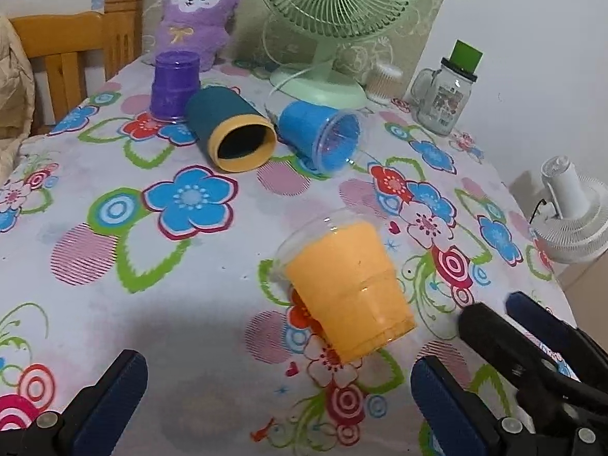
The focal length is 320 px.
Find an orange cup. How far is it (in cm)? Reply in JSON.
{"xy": [338, 265], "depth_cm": 16.5}
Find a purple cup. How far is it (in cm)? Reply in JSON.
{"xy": [176, 81], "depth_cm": 30.6}
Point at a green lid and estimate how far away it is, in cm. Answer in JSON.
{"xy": [464, 55], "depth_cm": 38.9}
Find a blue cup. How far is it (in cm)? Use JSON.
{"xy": [323, 134], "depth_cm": 28.4}
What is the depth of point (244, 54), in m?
0.54
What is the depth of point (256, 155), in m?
0.32
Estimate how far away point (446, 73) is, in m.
0.43
